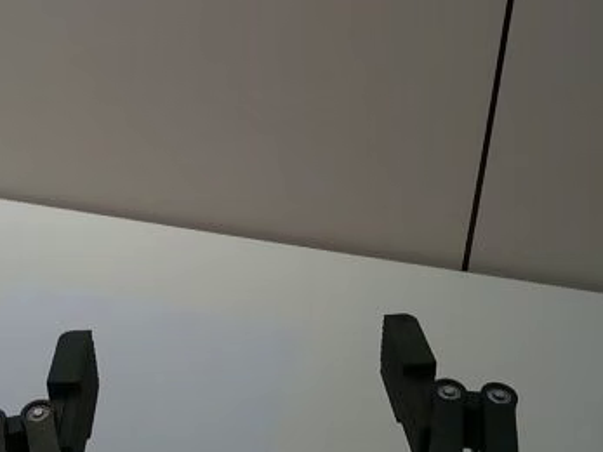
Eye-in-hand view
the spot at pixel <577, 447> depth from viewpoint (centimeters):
40.5
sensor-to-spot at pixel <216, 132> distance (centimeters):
53.8
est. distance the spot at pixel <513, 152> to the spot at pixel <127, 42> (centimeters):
29.9
